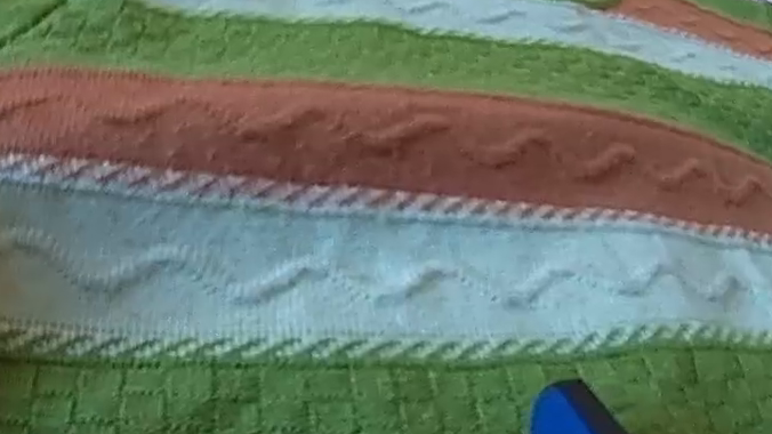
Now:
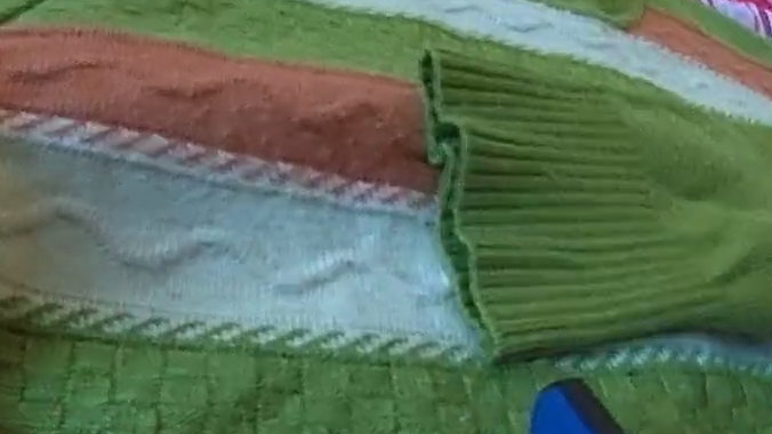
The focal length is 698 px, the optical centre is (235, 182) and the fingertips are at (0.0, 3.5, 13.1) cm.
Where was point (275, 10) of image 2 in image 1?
[231, 31]
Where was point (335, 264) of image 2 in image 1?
[291, 271]
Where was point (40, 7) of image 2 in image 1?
out of view
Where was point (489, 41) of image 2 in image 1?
[454, 36]
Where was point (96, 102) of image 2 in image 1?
[47, 136]
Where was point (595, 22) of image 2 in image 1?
[569, 4]
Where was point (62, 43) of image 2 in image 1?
[16, 85]
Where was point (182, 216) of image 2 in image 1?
[136, 237]
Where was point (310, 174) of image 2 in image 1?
[261, 184]
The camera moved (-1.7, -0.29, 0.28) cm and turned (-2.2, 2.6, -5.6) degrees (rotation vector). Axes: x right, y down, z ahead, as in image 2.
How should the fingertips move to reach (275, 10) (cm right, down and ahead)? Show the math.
In image 1: (231, 31)
Lens distortion: small
Corrected for the turn = (231, 31) rotated by (2.2, -2.6, 5.6) degrees = (215, 1)
Parallax in x = 215 − 275 = -60 px
Pixels from centre = 215 − 235 = -20 px
Depth = (focal length × move right − pixels from centre × move ahead) / parallax = (698 × (-1.7) − (-20) × 0.28) / (-60) = (-1186.6 − (-5.6)) / (-60) = -1181 / (-60) = 19.7 cm
Right of the camera ≈ 1.2 cm
Down from the camera ≈ -5.0 cm
Offset = (right, down, depth) − fingertips = (1.2, -5.0, 19.7) − (0.0, 3.5, 13.1) = (1.2, -8.5, 6.6) cm
Between the fingers? no
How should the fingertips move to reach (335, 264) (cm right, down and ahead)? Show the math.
In image 1: (291, 271)
Lens distortion: small
Corrected for the turn = (291, 271) rotated by (2.2, -2.6, 5.6) degrees = (252, 247)
Parallax in x = 252 − 335 = -83 px
Pixels from centre = 252 − 235 = 17 px
Depth = (focal length × move right − pixels from centre × move ahead) / parallax = (698 × (-1.7) − 17 × 0.28) / (-83) = (-1186.6 − 4.76) / (-83) = -1191.36 / (-83) = 14.4 cm
Right of the camera = (x − centre x) × depth / focal length = (335 − 235) × 14.4 / 698 = 2.1 cm
Down from the camera = (y − centre y) × depth / focal length = (264 − 182) × 14.4 / 698 = 1.7 cm
Offset = (right, down, depth) − fingertips = (2.1, 1.7, 14.4) − (0.0, 3.5, 13.1) = (2.1, -1.8, 1.3) cm
Between the fingers? no
